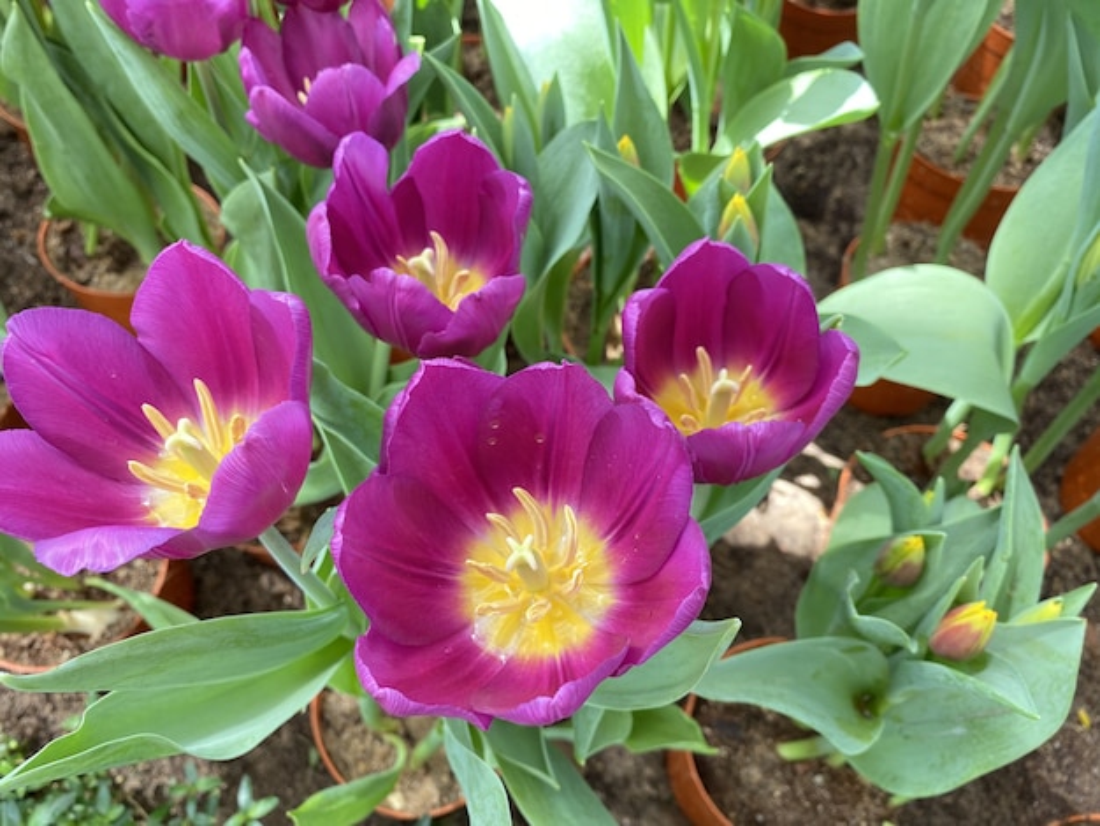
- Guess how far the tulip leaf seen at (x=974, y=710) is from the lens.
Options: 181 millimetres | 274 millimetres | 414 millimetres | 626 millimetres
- 414 millimetres
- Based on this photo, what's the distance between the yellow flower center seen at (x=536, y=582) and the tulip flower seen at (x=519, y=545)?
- 10 millimetres
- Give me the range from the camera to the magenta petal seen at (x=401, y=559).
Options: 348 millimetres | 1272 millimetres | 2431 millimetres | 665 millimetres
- 348 millimetres
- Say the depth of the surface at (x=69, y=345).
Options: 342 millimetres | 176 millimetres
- 342 millimetres
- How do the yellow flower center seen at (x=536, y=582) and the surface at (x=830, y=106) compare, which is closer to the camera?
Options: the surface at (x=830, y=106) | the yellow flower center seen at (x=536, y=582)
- the yellow flower center seen at (x=536, y=582)
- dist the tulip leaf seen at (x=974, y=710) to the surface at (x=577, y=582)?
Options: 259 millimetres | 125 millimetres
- 125 millimetres
